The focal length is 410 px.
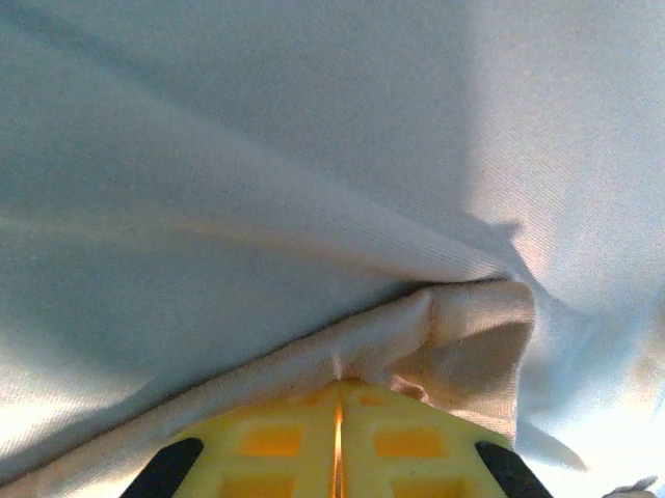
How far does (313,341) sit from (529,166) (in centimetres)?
5.2

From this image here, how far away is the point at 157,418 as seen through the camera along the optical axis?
0.239 ft

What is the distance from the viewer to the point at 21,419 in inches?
2.58

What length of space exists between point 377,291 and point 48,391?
0.059m

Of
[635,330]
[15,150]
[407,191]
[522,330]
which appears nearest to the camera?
[15,150]

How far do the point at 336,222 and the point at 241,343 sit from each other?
0.029m

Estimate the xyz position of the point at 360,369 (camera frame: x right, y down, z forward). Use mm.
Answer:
(6, 25, 83)

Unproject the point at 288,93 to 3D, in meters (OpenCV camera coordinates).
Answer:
(-0.006, -0.020, 0.051)

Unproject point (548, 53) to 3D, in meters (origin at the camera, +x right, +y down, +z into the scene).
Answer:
(0.033, -0.030, 0.061)

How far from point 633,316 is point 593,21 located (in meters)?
0.108

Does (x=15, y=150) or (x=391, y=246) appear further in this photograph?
(x=391, y=246)

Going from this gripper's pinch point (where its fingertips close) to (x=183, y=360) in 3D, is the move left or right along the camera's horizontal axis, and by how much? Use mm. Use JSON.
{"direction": "left", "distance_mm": 28}

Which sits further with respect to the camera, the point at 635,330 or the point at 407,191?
the point at 635,330

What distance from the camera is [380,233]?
7.0 centimetres

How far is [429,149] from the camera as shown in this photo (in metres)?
0.064

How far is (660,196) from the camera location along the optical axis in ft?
0.317

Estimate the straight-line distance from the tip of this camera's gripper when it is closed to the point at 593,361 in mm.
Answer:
103

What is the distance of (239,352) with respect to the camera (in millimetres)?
75

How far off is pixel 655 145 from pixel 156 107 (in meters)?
0.096

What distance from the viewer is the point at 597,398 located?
0.163 meters

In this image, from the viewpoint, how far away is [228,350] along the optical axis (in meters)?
0.074

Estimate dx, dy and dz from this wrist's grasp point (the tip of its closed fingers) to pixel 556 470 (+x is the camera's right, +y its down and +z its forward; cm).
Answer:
(10.4, 7.0, 9.4)

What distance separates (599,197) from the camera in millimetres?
88

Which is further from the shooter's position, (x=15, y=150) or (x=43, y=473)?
(x=43, y=473)

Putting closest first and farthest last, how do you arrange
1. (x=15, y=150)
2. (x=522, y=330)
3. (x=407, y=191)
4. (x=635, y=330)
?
(x=15, y=150) → (x=407, y=191) → (x=522, y=330) → (x=635, y=330)

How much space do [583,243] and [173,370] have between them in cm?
9.5

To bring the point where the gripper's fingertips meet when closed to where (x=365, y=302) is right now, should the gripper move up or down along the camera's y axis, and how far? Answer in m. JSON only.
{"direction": "up", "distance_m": 0.024}
